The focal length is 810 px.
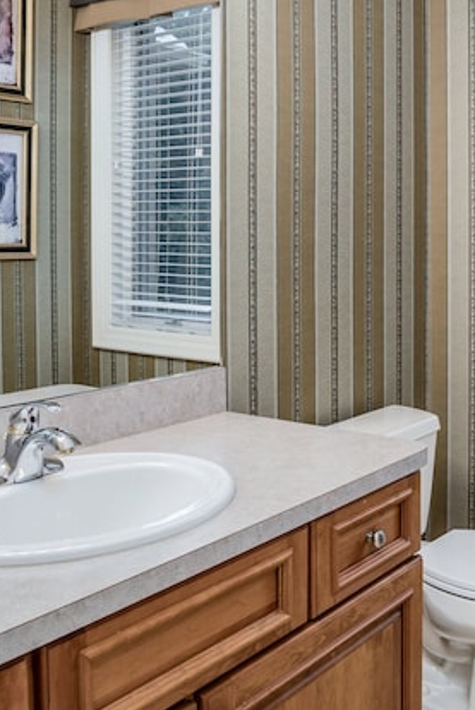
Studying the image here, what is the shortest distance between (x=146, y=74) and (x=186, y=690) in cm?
113

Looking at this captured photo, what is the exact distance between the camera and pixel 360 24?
89.0 inches

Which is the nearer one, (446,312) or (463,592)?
(463,592)

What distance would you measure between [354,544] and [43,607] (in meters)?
0.62

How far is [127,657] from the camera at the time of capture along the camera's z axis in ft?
3.41

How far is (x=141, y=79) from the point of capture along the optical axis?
1629mm

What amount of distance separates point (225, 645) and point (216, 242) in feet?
3.13

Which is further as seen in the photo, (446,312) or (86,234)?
(446,312)

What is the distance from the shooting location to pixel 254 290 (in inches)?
78.3

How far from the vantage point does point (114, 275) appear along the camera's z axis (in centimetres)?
163

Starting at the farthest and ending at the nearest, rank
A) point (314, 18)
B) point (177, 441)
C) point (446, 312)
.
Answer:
point (446, 312), point (314, 18), point (177, 441)

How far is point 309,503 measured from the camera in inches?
49.7

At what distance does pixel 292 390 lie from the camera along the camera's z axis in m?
2.13

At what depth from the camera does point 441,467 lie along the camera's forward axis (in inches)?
105

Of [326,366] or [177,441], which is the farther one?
[326,366]

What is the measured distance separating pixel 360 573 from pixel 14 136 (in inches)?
37.7

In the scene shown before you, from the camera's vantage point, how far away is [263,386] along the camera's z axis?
2.04m

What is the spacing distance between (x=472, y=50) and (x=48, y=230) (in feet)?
5.24

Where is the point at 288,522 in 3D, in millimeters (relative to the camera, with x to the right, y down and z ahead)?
(80, 240, 1226)

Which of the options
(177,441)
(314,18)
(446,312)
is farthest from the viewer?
(446,312)

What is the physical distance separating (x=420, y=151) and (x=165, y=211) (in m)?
1.19

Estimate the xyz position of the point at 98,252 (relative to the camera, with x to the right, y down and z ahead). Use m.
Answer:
(-0.26, -0.20, 1.58)

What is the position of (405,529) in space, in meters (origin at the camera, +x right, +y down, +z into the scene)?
(0.32, 0.32, 1.54)
